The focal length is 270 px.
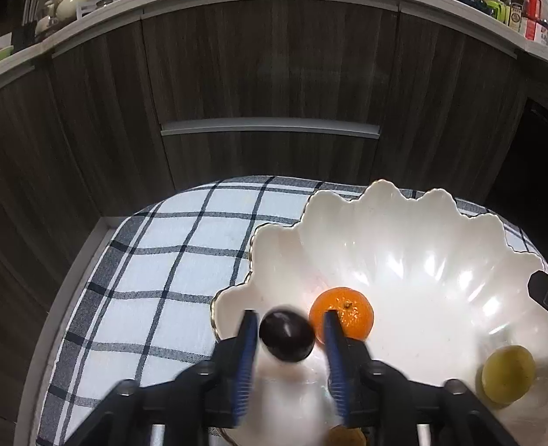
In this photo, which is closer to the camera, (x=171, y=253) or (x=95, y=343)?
(x=95, y=343)

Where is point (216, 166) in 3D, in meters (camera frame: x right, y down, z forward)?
(-0.165, -0.163, 0.746)

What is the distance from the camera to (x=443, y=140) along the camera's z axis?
0.604 metres

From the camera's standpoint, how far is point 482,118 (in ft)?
1.730

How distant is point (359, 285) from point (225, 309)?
125mm

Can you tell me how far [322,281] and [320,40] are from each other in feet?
1.762

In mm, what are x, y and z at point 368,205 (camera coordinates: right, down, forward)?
(83, -17, 226)

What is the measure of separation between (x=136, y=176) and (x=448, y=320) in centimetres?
88.3

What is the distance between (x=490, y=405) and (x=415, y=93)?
2.118ft

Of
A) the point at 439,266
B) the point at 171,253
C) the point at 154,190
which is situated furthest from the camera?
the point at 154,190

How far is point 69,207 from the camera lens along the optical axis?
733mm

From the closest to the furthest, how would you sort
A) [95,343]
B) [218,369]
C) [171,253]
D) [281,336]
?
[218,369]
[281,336]
[95,343]
[171,253]

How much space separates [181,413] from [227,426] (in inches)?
0.56

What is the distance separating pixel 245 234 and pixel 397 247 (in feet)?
0.493

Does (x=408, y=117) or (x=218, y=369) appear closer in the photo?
(x=218, y=369)

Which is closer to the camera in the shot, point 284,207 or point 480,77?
point 284,207

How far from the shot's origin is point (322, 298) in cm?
17.7

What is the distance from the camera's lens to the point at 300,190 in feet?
1.068

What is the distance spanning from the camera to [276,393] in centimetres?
14.5

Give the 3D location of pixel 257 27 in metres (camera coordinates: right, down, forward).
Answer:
(-0.044, -0.436, 0.480)

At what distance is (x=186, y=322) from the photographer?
0.666 ft

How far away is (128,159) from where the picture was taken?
740 mm

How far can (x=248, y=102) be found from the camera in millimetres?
617
